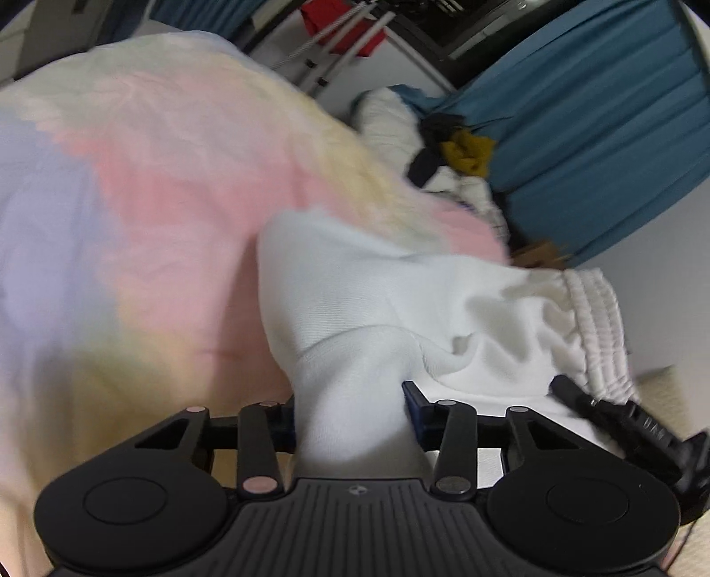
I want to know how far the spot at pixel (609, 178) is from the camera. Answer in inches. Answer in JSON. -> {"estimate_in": 59.0}
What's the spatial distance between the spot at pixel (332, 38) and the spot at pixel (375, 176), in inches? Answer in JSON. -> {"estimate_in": 40.3}
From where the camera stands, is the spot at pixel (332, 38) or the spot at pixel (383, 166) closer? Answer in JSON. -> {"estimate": "spot at pixel (383, 166)"}
